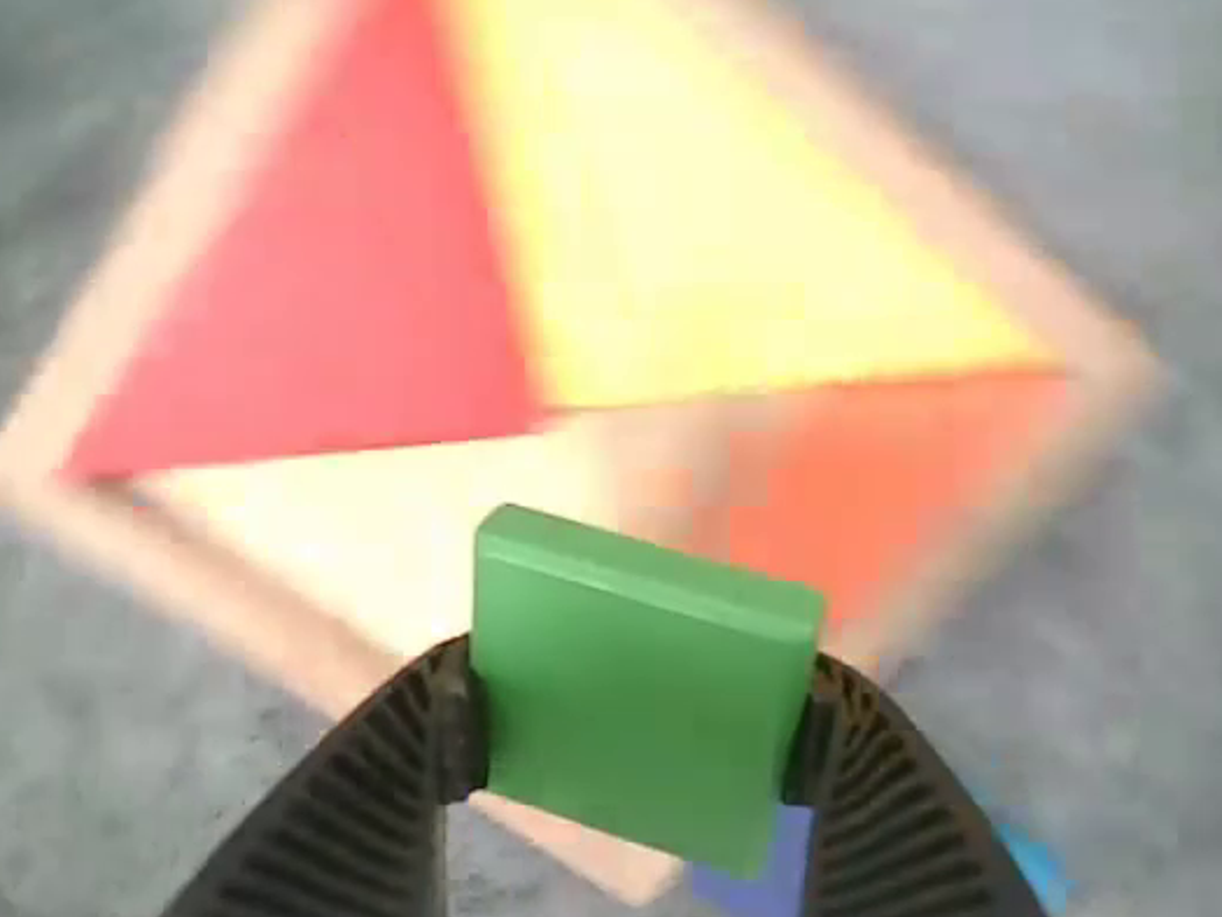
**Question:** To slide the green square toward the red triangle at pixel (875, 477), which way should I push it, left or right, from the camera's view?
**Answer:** Right.

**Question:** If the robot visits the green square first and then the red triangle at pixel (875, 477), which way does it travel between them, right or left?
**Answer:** Right.

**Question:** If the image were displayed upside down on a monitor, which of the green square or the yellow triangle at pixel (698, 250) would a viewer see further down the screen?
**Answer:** The yellow triangle.

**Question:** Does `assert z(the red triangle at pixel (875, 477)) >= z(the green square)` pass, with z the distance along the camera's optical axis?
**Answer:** Yes.

